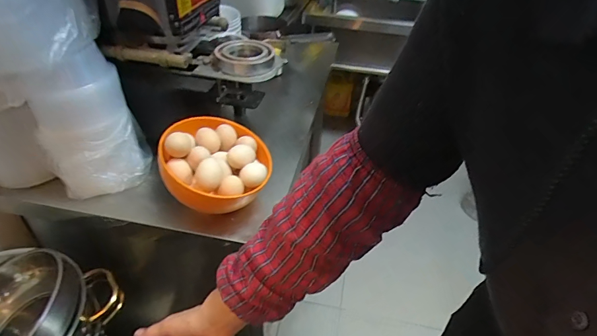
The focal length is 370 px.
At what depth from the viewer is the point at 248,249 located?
1.387ft

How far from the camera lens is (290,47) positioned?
4.037 ft

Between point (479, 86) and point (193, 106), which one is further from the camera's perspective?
point (193, 106)

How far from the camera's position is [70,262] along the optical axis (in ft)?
2.365

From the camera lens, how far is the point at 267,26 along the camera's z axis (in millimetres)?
1409

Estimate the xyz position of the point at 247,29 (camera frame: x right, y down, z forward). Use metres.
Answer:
(-0.173, -0.474, 1.265)

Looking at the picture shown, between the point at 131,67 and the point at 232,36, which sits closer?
the point at 131,67

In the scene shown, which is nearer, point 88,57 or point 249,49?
point 88,57

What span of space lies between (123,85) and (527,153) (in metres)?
0.711

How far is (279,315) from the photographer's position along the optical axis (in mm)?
437

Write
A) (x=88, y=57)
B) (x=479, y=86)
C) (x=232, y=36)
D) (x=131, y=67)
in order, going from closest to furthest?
1. (x=479, y=86)
2. (x=88, y=57)
3. (x=131, y=67)
4. (x=232, y=36)

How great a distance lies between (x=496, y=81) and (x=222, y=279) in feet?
1.173

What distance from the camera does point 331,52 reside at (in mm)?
1375

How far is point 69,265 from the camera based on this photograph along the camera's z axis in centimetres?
71.3

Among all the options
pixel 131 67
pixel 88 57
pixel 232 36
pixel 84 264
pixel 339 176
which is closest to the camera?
pixel 339 176

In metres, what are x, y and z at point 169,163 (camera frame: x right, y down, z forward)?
(-0.217, -0.008, 0.621)

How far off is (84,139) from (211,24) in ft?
1.248

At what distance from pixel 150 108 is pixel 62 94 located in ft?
0.675

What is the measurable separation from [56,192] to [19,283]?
197mm

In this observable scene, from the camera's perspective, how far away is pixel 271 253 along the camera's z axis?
1.329 ft

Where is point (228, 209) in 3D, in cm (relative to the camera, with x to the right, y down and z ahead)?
(-12.2, 7.1, 63.8)

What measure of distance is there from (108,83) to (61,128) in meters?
0.110

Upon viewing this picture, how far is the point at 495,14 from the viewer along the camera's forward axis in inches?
8.44
